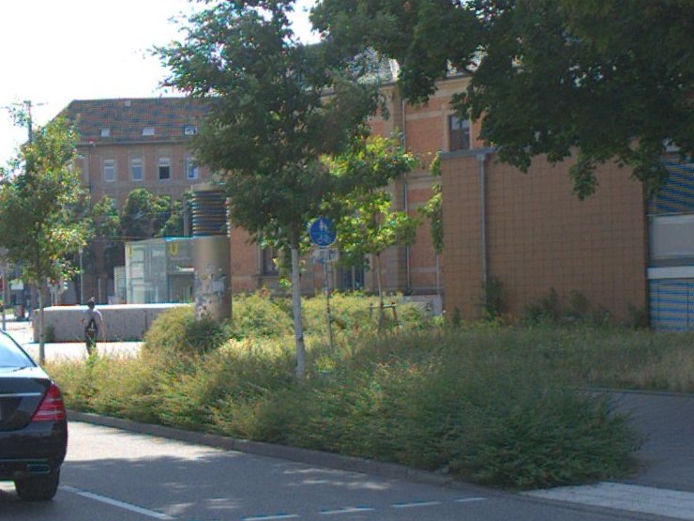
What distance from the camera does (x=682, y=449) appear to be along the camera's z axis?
15.0m

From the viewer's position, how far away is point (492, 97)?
948 inches

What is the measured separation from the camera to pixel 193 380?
20.0 metres

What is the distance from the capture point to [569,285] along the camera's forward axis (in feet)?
128

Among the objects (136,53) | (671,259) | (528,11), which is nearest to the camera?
(136,53)

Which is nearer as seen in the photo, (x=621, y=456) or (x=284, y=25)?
(x=621, y=456)

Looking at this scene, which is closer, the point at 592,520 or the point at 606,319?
the point at 592,520

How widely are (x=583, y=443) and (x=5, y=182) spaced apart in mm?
17362

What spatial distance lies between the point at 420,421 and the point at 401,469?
0.48 meters

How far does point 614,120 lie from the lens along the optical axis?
23200mm

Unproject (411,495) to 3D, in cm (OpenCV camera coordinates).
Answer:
(55, 191, 1299)

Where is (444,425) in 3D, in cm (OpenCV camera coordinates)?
(91, 147, 1424)

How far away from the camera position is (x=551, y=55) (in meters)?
24.8

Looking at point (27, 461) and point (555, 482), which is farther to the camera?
point (555, 482)

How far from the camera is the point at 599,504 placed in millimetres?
12094

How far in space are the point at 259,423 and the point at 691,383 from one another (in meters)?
6.87

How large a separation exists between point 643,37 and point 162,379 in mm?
7852

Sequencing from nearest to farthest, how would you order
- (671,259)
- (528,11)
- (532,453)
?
(532,453)
(528,11)
(671,259)

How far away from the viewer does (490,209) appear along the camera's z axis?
4064 cm

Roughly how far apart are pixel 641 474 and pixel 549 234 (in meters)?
26.0

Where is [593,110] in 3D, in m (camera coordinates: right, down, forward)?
(3.73, -2.17, 23.48)

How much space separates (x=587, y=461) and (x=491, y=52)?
1249cm

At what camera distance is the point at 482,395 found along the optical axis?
14609mm
